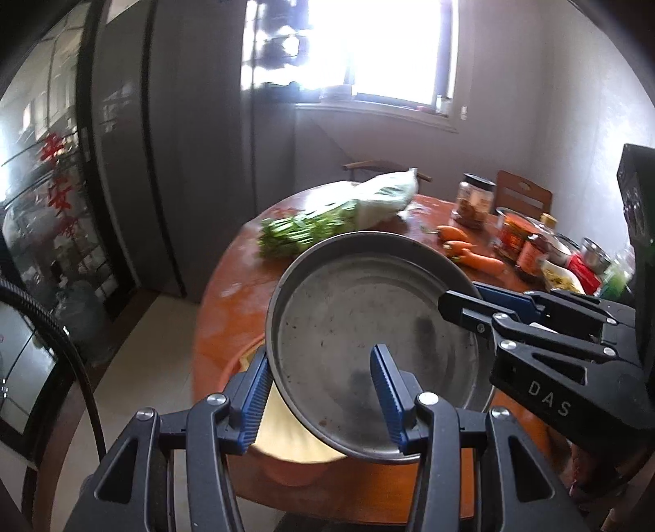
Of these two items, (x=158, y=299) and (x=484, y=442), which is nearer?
(x=484, y=442)

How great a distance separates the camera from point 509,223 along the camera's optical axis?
44.7cm

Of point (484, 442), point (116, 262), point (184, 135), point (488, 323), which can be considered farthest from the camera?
point (116, 262)

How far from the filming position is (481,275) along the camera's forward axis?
0.42m

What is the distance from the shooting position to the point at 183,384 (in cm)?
93.5

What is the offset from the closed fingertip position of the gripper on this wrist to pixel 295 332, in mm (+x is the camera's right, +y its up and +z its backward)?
(-16, 9, -7)

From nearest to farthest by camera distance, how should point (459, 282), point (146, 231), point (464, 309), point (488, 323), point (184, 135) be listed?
point (488, 323), point (464, 309), point (459, 282), point (184, 135), point (146, 231)

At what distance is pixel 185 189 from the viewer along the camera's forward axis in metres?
0.87

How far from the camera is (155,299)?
1307 millimetres

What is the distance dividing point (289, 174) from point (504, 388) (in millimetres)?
1406

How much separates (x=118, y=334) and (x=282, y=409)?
144.8cm

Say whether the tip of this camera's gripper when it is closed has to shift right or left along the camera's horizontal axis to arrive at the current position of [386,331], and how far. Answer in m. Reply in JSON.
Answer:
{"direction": "right", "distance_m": 0.038}

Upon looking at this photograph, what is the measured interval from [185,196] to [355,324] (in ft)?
3.40

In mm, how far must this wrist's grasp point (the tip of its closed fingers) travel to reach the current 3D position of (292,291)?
40

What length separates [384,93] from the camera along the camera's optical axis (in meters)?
1.11

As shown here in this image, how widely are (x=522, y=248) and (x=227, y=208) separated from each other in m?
0.97

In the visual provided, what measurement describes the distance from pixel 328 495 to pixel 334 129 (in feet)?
4.90

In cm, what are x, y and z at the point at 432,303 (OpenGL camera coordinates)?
(7.4, -1.2, -16.2)

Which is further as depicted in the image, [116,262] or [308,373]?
[116,262]

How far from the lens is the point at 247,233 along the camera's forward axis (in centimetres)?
46.0

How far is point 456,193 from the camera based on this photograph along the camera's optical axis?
4.267 feet

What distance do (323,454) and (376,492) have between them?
72 millimetres

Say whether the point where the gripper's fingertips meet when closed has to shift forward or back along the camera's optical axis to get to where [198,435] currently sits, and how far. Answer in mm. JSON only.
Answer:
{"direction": "back", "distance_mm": 72}

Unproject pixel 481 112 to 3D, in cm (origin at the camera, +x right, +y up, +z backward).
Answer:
(89.0, 98.8, -96.1)

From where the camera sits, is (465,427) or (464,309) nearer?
(465,427)

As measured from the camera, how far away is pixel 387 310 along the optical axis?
0.16 meters

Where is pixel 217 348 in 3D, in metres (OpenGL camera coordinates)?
(-0.122, -0.071, -0.262)
